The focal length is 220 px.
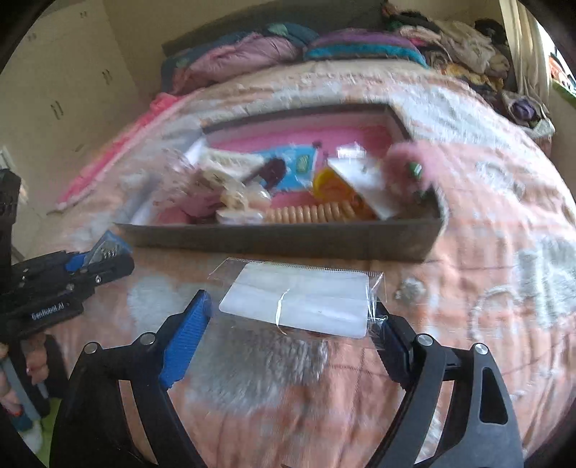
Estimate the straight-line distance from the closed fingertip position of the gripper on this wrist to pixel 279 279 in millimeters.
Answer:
22

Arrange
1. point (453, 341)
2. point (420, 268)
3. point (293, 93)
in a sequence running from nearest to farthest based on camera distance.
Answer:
1. point (453, 341)
2. point (420, 268)
3. point (293, 93)

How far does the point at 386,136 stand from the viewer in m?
0.23

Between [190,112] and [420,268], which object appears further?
[190,112]

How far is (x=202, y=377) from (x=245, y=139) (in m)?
0.31

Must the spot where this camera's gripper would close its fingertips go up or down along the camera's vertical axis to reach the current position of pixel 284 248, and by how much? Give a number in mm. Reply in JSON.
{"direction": "up", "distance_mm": 28}

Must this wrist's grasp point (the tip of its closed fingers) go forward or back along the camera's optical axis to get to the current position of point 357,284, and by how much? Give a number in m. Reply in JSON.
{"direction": "back", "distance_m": 0.025}

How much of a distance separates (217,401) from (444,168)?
0.29 m

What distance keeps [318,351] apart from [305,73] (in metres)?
0.84

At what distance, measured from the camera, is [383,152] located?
0.704ft

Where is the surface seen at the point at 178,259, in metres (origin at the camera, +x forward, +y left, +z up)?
(0.188, 0.101, -0.021)

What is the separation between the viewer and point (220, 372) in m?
0.12

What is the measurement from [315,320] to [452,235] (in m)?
0.13

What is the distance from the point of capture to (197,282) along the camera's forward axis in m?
0.17

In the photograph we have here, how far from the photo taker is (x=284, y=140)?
277 millimetres

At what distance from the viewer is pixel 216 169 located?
206mm

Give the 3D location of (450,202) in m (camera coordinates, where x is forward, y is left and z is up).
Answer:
(0.155, -0.146, 0.030)

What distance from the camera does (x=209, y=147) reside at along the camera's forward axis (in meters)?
0.33

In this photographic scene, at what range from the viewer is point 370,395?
9.5 cm

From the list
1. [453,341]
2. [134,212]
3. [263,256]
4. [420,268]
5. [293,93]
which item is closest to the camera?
[453,341]

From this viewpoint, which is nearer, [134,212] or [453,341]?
[453,341]

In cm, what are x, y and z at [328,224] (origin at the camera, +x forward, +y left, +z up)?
(12.2, -2.3, 0.6)

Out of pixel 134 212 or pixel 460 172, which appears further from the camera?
pixel 134 212

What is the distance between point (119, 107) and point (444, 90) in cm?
292.1

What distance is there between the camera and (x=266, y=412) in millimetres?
101

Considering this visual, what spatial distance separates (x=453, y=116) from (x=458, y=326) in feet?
1.19

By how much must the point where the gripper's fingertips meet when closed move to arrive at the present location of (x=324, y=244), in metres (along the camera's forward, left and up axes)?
(0.009, -0.023, 0.032)
